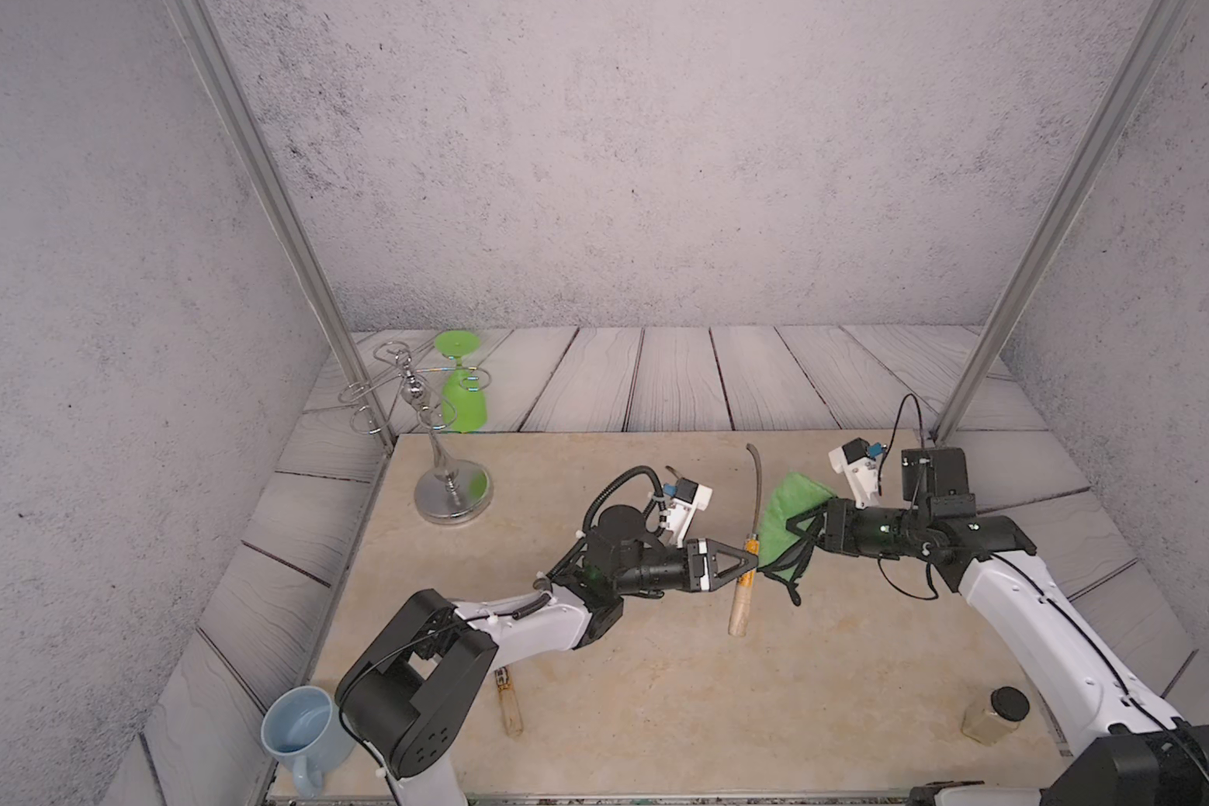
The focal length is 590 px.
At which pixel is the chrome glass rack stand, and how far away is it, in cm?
(457, 493), 113.5 cm
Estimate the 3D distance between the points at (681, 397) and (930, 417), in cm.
53.3
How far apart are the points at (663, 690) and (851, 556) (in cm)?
36.0
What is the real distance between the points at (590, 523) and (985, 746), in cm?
66.0
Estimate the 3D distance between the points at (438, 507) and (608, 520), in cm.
55.4
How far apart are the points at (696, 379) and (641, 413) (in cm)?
13.9
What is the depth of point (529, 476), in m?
1.172
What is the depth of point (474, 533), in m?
1.082
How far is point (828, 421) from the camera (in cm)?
126.1
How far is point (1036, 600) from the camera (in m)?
0.506
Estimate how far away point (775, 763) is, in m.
0.823
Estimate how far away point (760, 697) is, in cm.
88.3
